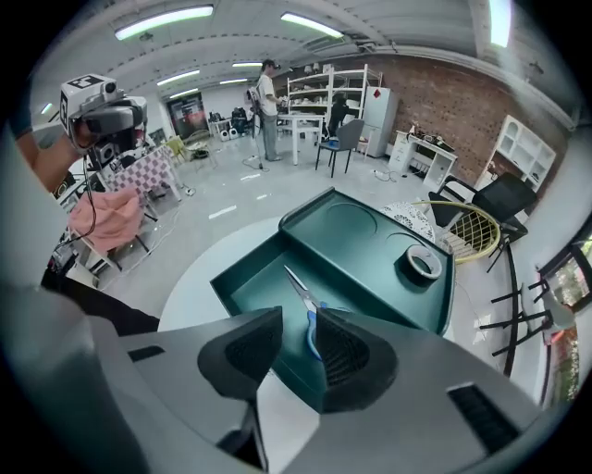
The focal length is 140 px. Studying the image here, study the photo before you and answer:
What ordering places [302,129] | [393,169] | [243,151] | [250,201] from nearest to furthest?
[250,201]
[302,129]
[393,169]
[243,151]

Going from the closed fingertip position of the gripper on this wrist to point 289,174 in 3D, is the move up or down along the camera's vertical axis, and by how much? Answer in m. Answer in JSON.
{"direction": "up", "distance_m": 1.128}

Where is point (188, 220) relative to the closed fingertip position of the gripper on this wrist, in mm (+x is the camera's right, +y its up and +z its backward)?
(-1344, 285, -1312)

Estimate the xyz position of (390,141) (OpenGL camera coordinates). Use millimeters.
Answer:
(2429, 2630, -2848)

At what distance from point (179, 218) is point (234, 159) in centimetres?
204.9

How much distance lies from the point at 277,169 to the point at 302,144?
1.96 metres

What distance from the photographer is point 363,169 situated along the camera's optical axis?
240.8cm

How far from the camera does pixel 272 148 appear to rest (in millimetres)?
2345

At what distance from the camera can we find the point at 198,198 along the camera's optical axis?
173.8cm

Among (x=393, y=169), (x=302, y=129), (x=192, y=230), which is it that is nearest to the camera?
(x=192, y=230)

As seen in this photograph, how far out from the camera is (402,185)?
2103 millimetres

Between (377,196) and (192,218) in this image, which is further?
(377,196)

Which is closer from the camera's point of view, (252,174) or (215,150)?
(252,174)

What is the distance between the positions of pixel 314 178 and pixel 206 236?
169.9 cm

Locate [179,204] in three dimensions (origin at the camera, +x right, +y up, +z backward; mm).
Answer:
(-1777, 532, -1660)

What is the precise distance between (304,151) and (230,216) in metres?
2.62

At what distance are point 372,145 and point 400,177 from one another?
120.1cm

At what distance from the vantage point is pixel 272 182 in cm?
196.4

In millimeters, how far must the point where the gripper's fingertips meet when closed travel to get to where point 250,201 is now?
1754

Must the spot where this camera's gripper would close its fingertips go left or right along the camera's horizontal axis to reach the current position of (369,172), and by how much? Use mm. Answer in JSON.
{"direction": "right", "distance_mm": 1338}

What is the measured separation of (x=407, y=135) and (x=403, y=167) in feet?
2.38

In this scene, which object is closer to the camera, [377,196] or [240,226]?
[240,226]

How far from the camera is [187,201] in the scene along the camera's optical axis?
1.70 metres

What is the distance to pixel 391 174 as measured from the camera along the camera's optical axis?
7.841 ft

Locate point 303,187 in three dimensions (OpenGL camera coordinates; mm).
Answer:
(61, 734, -1874)

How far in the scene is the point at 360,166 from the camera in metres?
2.52

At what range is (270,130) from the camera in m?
2.06
